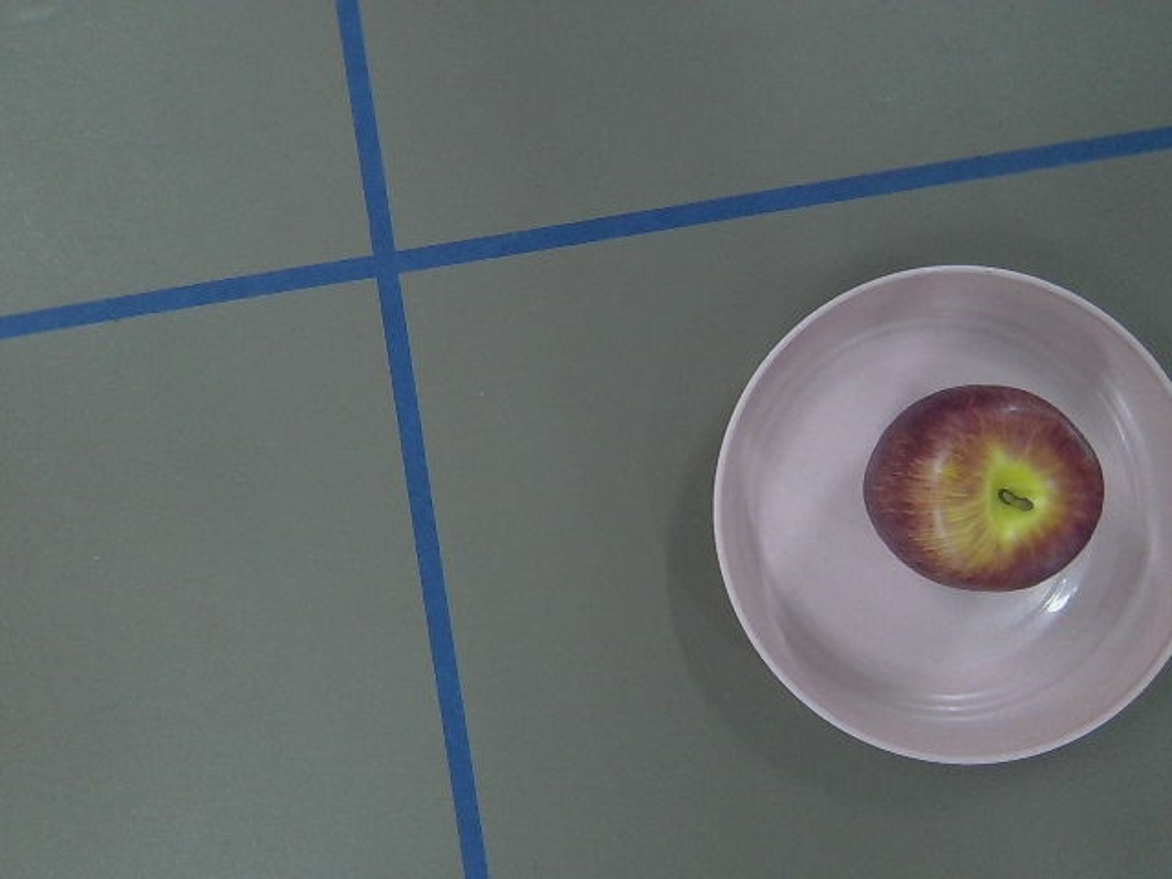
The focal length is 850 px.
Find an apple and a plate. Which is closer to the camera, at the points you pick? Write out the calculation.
Apple: at (982, 484), depth ~ 30.0 cm
Plate: at (934, 672), depth ~ 36.2 cm
Depths: 30.0 < 36.2
Closer: apple
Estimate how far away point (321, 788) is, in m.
0.372
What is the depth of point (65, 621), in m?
0.378
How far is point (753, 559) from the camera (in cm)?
36.2
